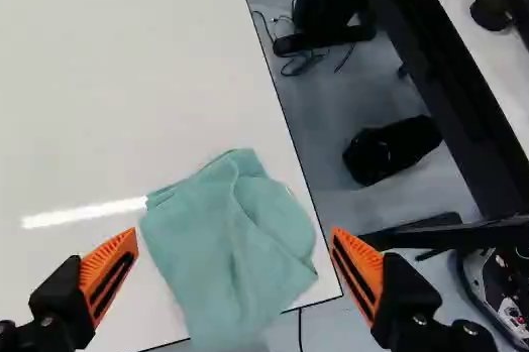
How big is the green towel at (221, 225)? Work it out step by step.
Physical size ≈ 20.6 cm
Endpoints: (194, 174), (272, 319)
Size in the image = √((272 − 194)² + (319 − 174)²) = 165 px
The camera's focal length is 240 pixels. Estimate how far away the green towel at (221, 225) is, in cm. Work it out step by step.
Distance from the camera = focal length × physical size ÷ size in the image = 240 × 20.6 ÷ 165 = 30.0 cm
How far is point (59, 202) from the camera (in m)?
0.338
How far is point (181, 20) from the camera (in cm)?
42.4
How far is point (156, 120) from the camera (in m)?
0.374
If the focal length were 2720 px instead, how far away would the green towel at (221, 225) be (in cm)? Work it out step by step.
Distance from the camera = focal length × physical size ÷ size in the image = 2720 × 20.6 ÷ 165 = 339.6 cm
